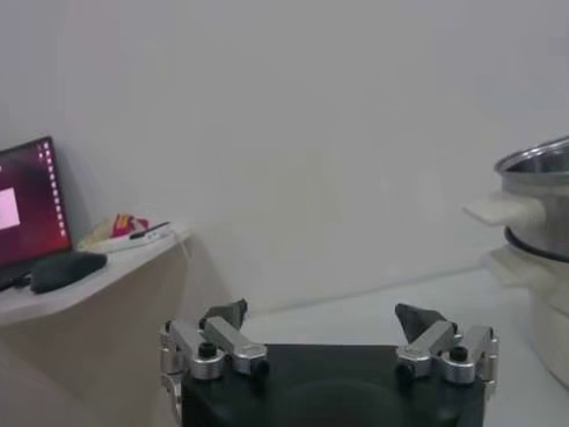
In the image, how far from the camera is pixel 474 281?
2.051 feet

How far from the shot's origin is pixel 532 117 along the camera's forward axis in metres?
0.60

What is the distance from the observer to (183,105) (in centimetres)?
71.0

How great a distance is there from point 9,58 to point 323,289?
751 millimetres

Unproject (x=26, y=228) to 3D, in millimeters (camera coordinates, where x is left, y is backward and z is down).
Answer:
(514, -786, 29)

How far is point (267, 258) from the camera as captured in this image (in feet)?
2.44

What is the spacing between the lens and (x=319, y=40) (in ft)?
2.10

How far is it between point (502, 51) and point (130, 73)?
647 mm

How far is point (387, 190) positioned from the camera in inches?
26.44

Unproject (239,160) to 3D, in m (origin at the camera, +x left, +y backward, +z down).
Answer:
(0.082, -0.713, -0.097)

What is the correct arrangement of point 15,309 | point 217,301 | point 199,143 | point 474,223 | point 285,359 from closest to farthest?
point 285,359 < point 15,309 < point 474,223 < point 199,143 < point 217,301

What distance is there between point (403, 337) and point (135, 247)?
1.495 ft

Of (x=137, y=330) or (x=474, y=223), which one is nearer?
(x=474, y=223)

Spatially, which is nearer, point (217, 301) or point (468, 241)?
point (468, 241)

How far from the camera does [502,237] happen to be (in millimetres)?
650

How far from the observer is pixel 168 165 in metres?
0.74

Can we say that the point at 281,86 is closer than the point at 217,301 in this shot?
Yes

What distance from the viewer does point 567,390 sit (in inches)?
14.04

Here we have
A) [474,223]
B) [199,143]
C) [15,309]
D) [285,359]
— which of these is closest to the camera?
[285,359]

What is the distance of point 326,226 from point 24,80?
648 millimetres

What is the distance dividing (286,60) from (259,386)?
61.1 centimetres

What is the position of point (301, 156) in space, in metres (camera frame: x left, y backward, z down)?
(-0.032, -0.688, -0.103)

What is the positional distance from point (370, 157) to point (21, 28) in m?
0.69
